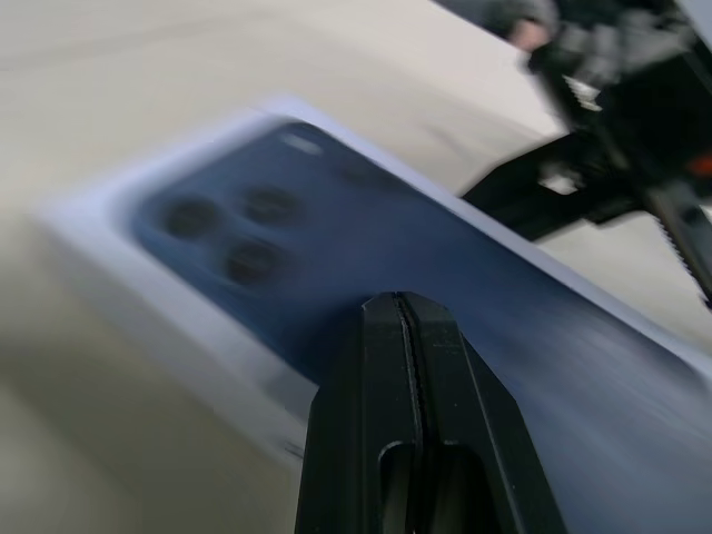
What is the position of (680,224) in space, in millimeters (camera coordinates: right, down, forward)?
(96, -13, 128)

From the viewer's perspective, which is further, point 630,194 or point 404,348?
point 630,194

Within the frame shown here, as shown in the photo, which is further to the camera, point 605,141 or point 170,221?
point 605,141

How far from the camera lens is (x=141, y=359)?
0.318ft

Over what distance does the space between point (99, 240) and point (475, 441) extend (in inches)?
3.47

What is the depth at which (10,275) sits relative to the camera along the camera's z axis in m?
0.101

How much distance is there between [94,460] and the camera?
8.7cm

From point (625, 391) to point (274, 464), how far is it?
87 mm

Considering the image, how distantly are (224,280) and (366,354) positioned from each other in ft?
0.148

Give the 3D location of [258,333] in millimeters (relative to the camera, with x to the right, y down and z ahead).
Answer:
(-21, 14, 93)

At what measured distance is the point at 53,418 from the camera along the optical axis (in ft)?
0.293

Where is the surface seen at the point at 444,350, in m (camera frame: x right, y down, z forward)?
(0.014, 0.013, 0.069)

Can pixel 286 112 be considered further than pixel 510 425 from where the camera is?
Yes

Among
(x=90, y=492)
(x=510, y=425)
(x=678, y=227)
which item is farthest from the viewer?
(x=678, y=227)

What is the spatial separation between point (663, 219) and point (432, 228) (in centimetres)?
7.1

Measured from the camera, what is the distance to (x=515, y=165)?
15.5 centimetres

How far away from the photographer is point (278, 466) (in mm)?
90

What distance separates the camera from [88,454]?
0.087 m

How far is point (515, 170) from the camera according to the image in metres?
0.155

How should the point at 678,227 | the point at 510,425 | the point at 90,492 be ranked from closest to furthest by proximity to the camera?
the point at 510,425, the point at 90,492, the point at 678,227

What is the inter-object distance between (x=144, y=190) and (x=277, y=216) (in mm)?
34

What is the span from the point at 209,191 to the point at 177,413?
5.5cm

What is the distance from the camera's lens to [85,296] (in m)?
0.102
